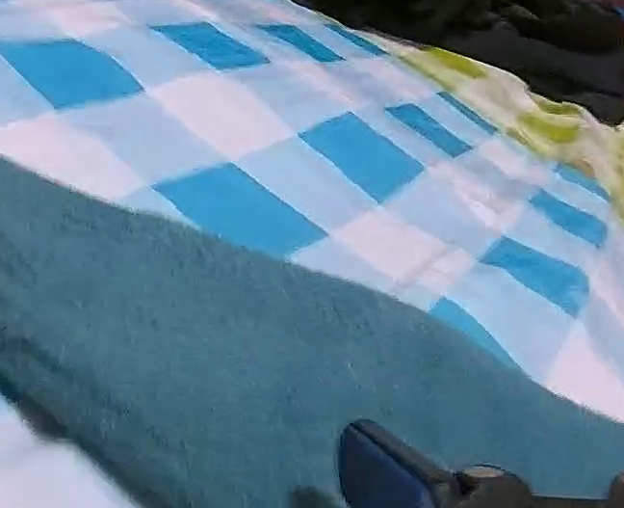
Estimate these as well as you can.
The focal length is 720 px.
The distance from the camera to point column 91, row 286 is 0.181 metres.
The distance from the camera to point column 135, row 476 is 0.153 metres.
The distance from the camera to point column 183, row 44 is 0.379 metres.
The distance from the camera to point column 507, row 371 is 0.238 metres.
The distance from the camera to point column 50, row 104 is 0.269 metres.
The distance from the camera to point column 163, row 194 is 0.257 metres.
